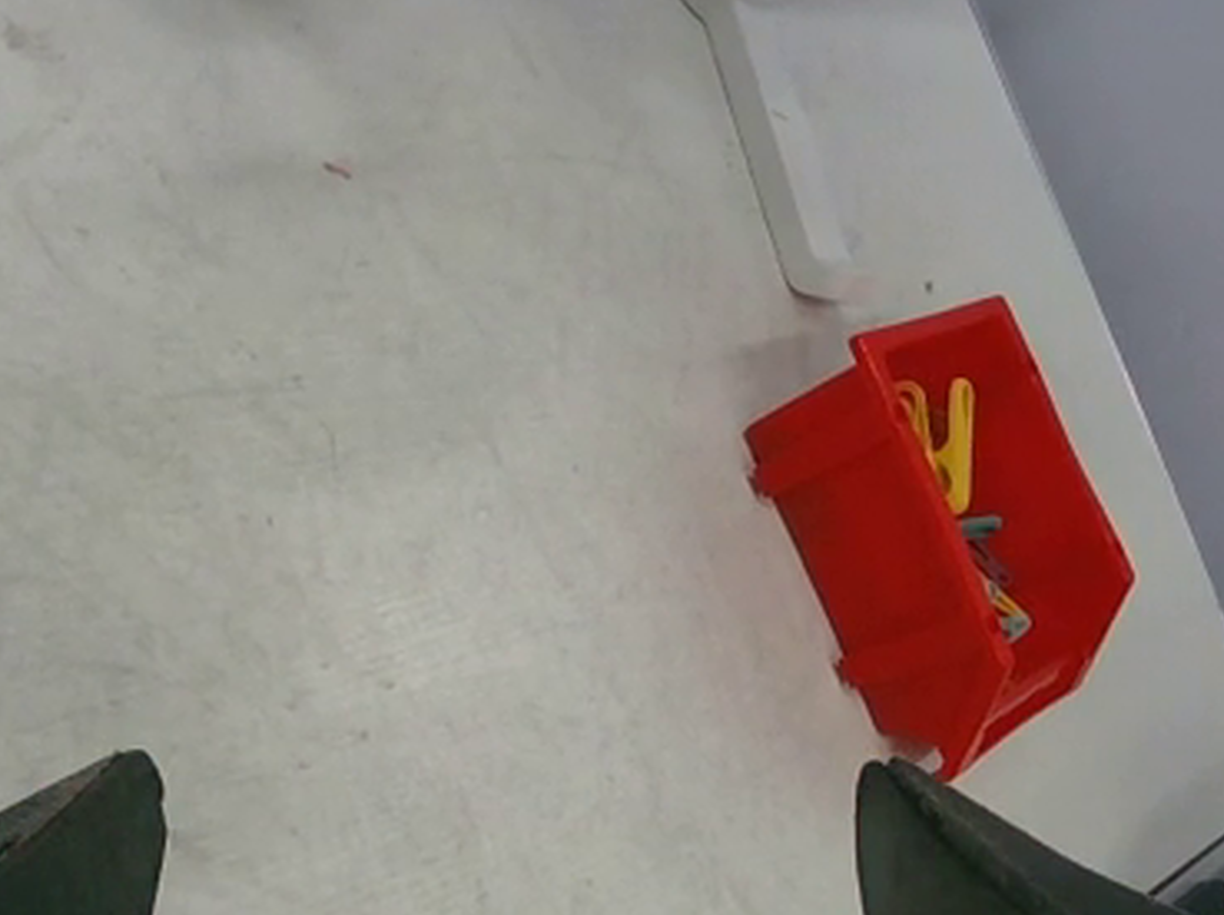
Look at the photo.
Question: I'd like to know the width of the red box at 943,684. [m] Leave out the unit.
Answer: 0.131

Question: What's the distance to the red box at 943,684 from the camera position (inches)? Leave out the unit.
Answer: 20.6

